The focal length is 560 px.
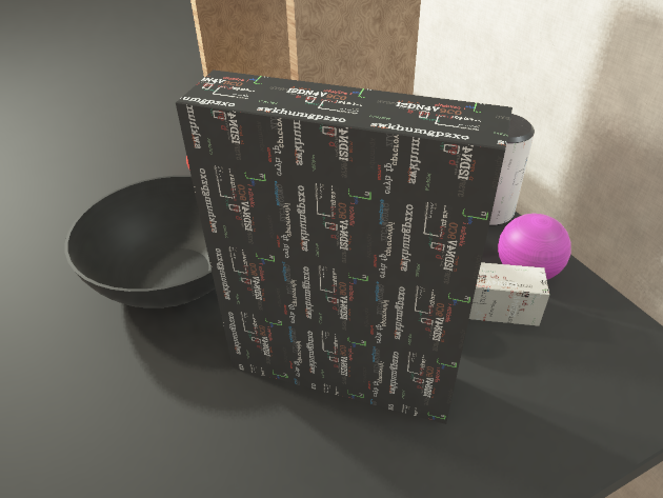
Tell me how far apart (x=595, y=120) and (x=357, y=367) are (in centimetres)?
73.7

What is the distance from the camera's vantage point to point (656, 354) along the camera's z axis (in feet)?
1.746

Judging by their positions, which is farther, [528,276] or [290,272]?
[528,276]

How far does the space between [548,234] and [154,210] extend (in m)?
0.441

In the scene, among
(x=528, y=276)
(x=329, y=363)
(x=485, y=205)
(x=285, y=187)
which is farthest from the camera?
(x=528, y=276)

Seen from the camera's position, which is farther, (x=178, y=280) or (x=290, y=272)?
(x=178, y=280)

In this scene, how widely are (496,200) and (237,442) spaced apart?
39.5 centimetres

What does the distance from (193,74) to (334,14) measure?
535 millimetres

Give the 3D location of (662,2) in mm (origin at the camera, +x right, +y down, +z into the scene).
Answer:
(474, -353, 799)

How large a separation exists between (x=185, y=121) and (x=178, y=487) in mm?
285

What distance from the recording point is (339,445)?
0.466 metres

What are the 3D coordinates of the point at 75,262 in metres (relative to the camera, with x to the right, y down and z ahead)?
(-0.256, 0.014, 0.557)

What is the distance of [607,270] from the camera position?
104.7 centimetres

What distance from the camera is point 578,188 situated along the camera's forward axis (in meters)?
1.049

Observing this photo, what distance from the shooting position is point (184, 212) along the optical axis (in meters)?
0.665

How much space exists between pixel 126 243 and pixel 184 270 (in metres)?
0.077

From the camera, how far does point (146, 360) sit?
53.6cm

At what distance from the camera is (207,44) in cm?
77.0

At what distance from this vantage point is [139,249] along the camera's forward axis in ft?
2.118

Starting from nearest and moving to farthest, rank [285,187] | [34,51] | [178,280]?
[285,187] → [178,280] → [34,51]

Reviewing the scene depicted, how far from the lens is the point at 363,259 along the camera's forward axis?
0.386m

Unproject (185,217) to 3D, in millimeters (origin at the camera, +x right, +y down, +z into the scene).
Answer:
(-174, -38, 665)

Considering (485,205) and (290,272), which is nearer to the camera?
(485,205)
